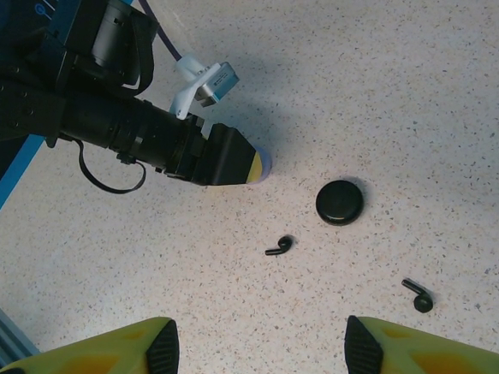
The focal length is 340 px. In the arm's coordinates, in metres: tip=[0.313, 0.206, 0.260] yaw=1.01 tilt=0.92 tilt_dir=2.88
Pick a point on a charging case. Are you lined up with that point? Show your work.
Charging case: at (340, 202)
Spot straight below the gripper: (359, 345)
Offset right in the image: about 0.000 m
Offset up in the image: about 0.136 m
Image right, in the arm's axes = (cos(yaw), sin(yaw)) = (cos(1.01), sin(1.01)) = (0.532, 0.847)
Image up, in the arm's axes = (-sin(yaw), cos(yaw)) = (-0.847, 0.532)
Move = offset right * image right + offset up * image up = 0.000 * (0.532, 0.847) + 0.136 * (-0.847, 0.532) = (-0.115, 0.072) m
New position = tip + move = (0.313, 0.206) + (-0.115, 0.072) = (0.198, 0.278) m
Distance to move = sqrt((-0.115)^2 + 0.072^2) = 0.136 m
Lined up (within 0.02 m)? 0.136 >= 0.02, so no
